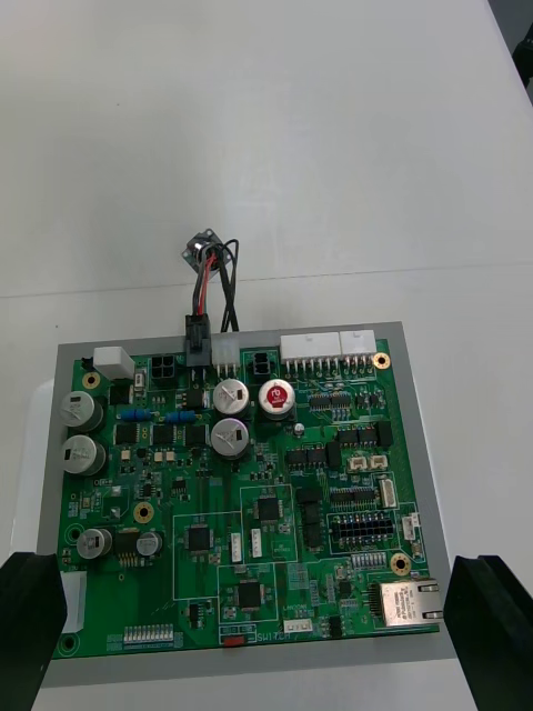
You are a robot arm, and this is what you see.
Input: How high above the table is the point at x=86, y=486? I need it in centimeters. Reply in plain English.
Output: Its height is 13.4 centimetres.
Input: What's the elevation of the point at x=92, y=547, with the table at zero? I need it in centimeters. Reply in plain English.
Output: Its height is 14.6 centimetres.
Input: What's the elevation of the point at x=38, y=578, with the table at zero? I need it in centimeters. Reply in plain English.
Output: Its height is 26.0 centimetres.
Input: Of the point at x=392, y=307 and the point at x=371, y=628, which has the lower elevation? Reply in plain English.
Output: The point at x=392, y=307 is lower.
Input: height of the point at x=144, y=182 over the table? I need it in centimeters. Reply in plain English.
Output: Its height is 0.0 centimetres.
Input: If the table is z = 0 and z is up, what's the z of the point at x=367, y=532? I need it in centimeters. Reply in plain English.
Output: Its height is 13.5 centimetres.
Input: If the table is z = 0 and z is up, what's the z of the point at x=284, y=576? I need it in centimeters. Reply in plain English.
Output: It's 13.4 centimetres up.
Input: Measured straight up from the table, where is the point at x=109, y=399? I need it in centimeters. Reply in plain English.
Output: It's 13.6 centimetres up.
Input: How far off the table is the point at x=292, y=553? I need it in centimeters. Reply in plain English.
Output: Its height is 13.4 centimetres.
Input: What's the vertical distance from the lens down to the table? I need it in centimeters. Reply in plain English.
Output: The camera is at 36.0 centimetres.
